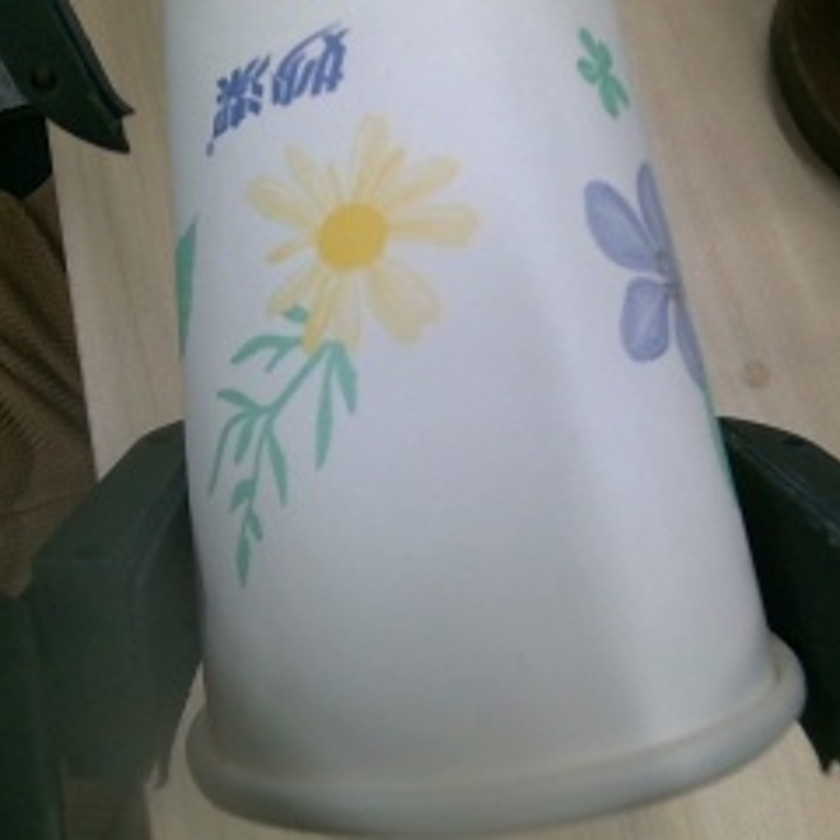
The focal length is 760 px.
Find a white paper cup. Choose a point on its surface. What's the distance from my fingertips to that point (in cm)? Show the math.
Where the fingertips would meet: pixel (461, 463), depth ≈ 11.2 cm
White paper cup: pixel (498, 663), depth ≈ 5.0 cm
Forward = object depth − fingertip depth = 5.0 − 11.2 = -6.2 cm
Right of the fingertips ≈ -0.2 cm
Down from the fingertips ≈ 1.0 cm
Distance = √(forward² + right² + down²) = √((-6.2)² + (-0.2)² + 1.0²) = 6.3 cm
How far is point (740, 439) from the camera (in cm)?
8.2
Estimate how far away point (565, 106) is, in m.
0.062
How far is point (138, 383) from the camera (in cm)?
18.0
